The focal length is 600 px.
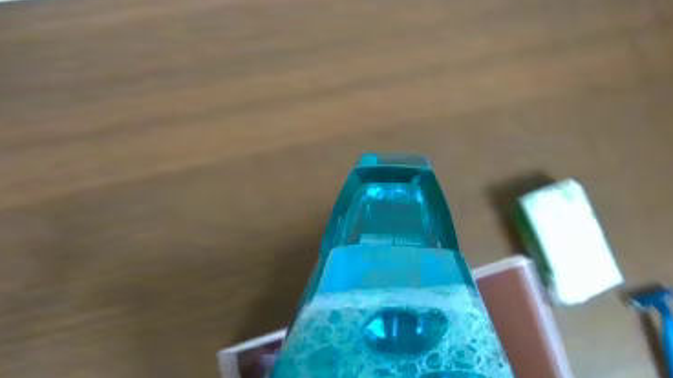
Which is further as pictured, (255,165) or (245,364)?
(255,165)

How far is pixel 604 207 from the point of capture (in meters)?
0.48

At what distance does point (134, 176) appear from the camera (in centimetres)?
43.1

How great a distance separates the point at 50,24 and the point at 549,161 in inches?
15.64

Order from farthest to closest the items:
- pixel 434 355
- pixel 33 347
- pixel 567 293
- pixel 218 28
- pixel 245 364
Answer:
pixel 218 28 → pixel 567 293 → pixel 33 347 → pixel 245 364 → pixel 434 355

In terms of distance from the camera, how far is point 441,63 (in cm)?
49.4

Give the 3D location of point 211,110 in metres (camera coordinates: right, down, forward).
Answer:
(-0.091, -0.058, 0.452)

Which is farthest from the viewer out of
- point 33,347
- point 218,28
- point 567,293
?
point 218,28

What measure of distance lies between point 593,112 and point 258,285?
1.059ft

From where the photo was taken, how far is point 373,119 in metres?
0.47

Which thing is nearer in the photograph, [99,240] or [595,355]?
[99,240]

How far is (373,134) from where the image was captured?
46.8 centimetres

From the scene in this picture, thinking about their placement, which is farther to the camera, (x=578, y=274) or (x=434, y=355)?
(x=578, y=274)

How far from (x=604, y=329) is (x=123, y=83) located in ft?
1.36

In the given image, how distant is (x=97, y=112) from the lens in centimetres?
43.9

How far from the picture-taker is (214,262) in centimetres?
42.4

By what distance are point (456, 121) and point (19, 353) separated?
0.35m

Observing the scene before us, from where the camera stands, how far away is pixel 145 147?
1.435ft

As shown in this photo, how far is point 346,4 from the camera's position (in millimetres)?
494

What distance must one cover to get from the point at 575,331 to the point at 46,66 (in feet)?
1.45

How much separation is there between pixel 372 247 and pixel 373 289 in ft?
0.04

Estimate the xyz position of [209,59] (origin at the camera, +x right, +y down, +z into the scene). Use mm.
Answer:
(-94, -97, 463)

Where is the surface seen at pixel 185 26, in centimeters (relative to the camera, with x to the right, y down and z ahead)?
(-11.3, -12.3, 46.7)
